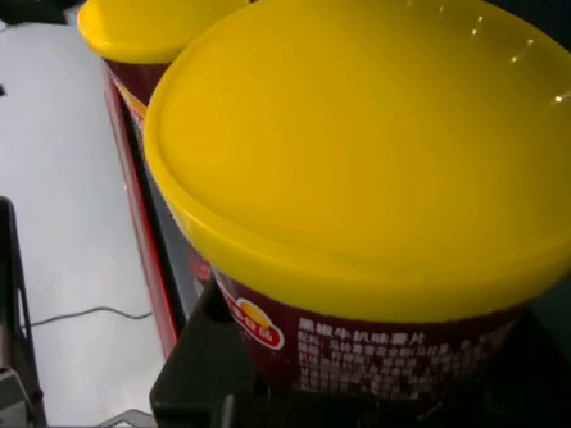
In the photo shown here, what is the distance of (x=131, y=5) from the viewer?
200 millimetres

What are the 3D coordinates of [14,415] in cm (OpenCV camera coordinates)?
(-26.1, 19.6, 42.1)

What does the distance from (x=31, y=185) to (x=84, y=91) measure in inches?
22.06

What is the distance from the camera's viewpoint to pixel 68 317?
1412 mm

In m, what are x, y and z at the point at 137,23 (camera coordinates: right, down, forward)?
(-0.066, -0.085, 0.191)

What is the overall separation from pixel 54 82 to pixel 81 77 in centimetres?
14.7

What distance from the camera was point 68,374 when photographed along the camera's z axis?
4.281 feet

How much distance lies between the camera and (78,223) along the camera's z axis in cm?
162.0

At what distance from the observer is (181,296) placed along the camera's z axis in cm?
33.7

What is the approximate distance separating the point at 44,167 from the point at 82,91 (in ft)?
1.534

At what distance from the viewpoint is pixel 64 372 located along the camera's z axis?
131.0 centimetres

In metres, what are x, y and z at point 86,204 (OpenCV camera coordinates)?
(-0.768, -0.037, 1.666)

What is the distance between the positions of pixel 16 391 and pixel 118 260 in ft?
3.626

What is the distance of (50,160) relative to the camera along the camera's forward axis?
6.062ft

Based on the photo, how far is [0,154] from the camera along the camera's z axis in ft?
6.349

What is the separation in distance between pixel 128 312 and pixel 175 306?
1.140 metres

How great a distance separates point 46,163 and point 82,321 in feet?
2.642

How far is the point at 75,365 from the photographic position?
131.6cm
